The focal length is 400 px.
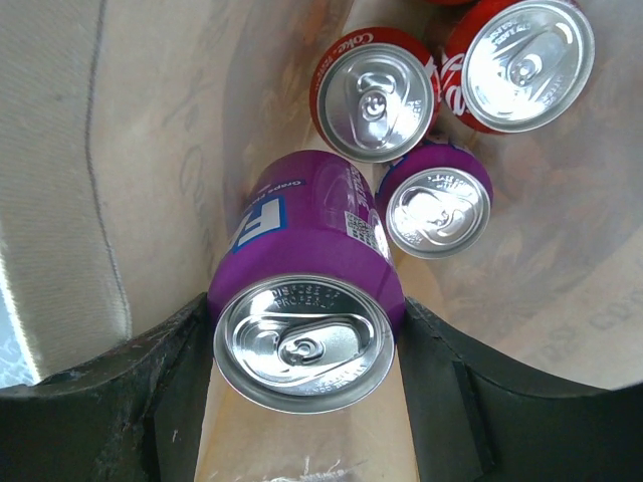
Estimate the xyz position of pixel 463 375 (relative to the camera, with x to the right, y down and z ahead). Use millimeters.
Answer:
(29, 26, 79)

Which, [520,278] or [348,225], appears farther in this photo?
[520,278]

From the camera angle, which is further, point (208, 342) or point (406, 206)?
point (406, 206)

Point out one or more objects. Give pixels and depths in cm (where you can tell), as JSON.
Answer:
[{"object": "cream canvas bag", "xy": [60, 151]}, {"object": "purple aluminium can", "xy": [305, 290], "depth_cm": 10.7}]

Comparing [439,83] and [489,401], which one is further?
[439,83]

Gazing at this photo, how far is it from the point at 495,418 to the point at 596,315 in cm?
13.7

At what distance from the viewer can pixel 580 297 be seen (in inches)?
7.06

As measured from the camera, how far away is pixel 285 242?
11.1cm

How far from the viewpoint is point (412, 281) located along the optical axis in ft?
1.01

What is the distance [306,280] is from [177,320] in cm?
3.8

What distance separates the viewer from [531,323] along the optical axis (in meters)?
0.19

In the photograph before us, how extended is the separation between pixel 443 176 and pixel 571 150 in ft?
0.25

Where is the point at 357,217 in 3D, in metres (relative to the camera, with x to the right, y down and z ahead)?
(0.012, -0.009, 0.128)

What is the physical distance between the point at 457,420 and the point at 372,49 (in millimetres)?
152

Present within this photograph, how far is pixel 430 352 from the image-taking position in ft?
0.33

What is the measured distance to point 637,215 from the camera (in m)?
0.17

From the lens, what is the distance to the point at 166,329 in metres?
0.10

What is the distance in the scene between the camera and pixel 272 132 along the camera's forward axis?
221 mm
